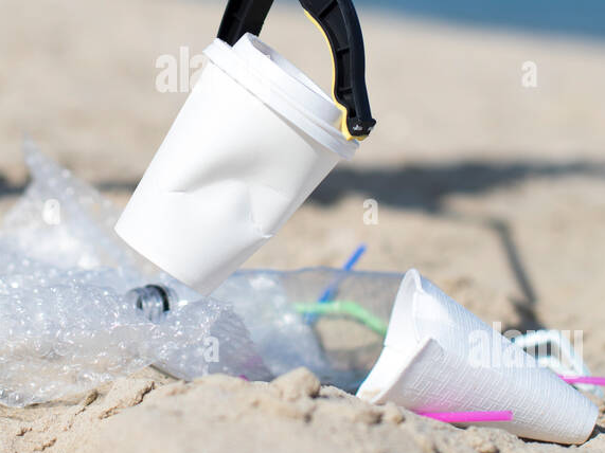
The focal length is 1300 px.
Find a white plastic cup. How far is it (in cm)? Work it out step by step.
Location: (234, 163)
Edge pixels: (162, 268), (297, 69)
Span in pixels = sqrt((297 - 162)^2 + (268 - 69)^2) = 240 px
Physical span: about 10.5 cm
Distance = focal length * physical span / span in pixels = 1300 * 10.5 / 240 = 56.9 cm
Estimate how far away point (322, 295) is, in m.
0.715
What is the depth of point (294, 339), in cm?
67.9
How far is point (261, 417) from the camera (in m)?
0.529
